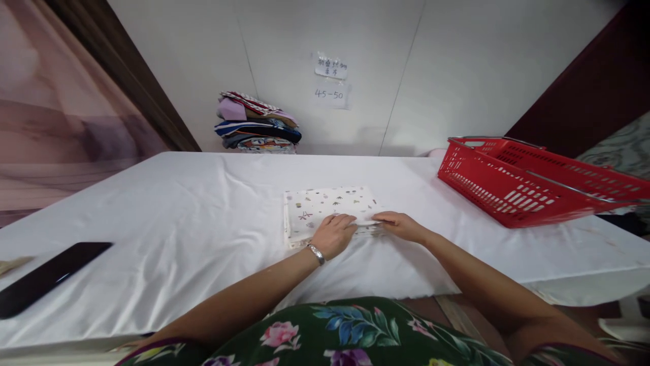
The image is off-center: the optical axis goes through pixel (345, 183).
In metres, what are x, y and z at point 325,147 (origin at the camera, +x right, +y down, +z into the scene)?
(-0.175, -0.425, 1.407)

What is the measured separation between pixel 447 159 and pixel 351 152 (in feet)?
3.18

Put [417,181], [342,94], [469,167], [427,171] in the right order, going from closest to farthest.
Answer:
[469,167] → [417,181] → [427,171] → [342,94]

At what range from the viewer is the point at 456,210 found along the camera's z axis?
1.857 feet

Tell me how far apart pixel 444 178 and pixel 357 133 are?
91.4 centimetres

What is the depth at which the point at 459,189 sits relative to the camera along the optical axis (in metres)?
0.67

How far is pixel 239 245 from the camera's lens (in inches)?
15.58

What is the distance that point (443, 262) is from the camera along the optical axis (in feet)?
1.07

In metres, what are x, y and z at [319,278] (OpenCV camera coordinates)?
(-0.054, 0.275, 0.344)

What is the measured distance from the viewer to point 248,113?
864 millimetres

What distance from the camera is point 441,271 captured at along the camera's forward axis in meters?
0.38

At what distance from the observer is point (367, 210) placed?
485 mm

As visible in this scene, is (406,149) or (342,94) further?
(406,149)

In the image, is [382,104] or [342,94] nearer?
[342,94]

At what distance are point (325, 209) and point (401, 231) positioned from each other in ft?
0.76

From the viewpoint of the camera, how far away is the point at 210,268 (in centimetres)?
34.6

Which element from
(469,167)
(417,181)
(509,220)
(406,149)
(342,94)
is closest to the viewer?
(509,220)

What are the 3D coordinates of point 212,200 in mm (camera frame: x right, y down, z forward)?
(-435, 74, 517)

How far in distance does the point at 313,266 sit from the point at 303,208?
0.727 feet

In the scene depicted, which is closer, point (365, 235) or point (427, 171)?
point (365, 235)

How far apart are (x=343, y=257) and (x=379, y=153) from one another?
1.44 meters

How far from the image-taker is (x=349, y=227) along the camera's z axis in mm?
360

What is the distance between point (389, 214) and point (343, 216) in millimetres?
126
